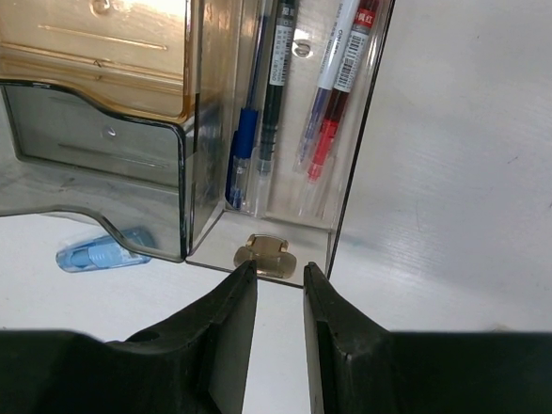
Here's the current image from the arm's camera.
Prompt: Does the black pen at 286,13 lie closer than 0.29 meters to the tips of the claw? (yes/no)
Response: Yes.

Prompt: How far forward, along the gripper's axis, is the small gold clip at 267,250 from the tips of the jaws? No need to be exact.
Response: 5 centimeters.

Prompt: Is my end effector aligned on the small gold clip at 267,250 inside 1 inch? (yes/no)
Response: No.

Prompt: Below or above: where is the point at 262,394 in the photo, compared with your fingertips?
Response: Below.

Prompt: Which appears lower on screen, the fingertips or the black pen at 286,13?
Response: The fingertips.

